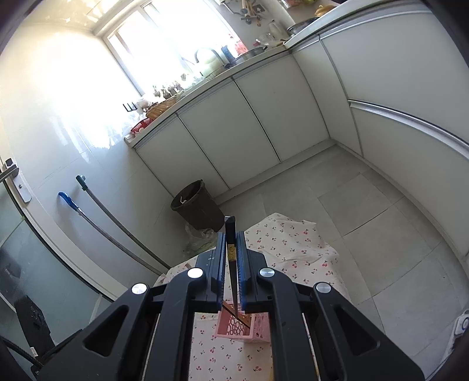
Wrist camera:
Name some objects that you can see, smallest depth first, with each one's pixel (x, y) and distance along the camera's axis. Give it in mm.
pink plastic basket: [227, 326], 277 mm
metal pot: [252, 53], 921 mm
dark trash can: [194, 203], 998 mm
clear plastic bag: [199, 241], 1063 mm
wicker basket: [156, 110], 1067 mm
clear plastic bag: [145, 101], 1393 mm

